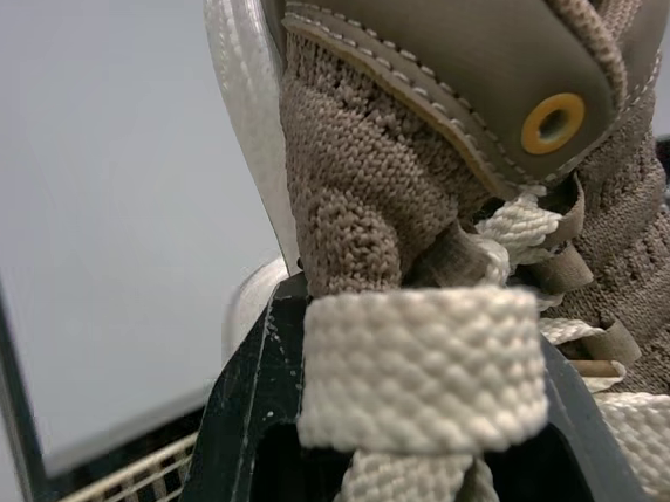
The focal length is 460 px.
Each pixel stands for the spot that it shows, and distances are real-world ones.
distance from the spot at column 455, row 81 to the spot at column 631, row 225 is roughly 2.6 in
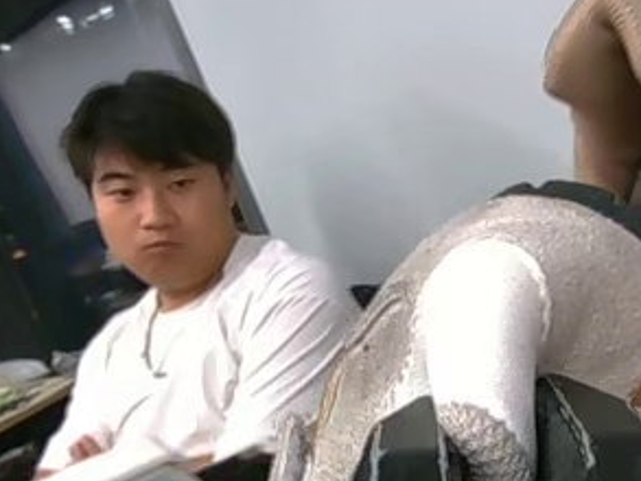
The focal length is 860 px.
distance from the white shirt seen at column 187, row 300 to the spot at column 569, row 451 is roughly 38.6 in
